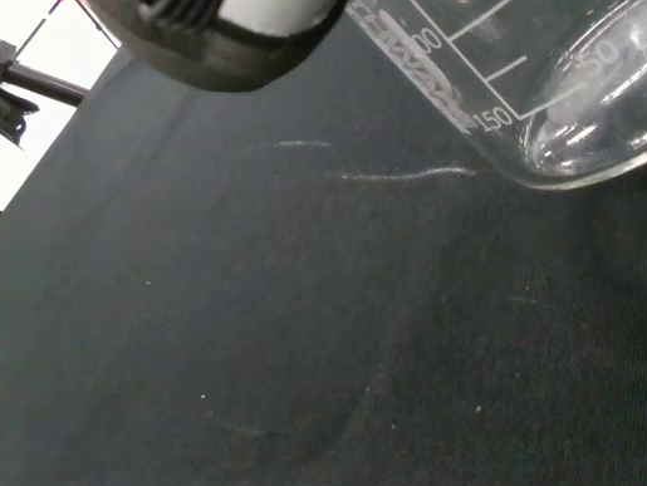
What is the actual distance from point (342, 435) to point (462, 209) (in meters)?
0.062

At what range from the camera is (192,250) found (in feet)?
0.974

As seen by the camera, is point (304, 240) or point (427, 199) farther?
point (304, 240)

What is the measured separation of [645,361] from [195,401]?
5.39 inches

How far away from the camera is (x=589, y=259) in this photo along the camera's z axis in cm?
14.9

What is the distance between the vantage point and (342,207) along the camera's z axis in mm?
233

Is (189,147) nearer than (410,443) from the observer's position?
No

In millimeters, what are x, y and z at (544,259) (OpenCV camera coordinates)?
(46, 3, 158)

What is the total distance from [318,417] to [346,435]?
0.040 ft

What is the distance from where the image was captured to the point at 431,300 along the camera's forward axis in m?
0.176

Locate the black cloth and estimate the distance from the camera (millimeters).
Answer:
[264,364], 211 millimeters

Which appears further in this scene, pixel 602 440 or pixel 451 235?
pixel 451 235

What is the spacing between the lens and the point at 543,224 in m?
0.164

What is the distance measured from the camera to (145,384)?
25.6 cm

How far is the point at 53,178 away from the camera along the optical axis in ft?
1.855

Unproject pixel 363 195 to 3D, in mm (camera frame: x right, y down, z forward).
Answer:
(12, -14, 228)

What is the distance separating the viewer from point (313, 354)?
197mm

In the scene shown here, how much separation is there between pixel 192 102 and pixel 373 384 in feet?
0.944
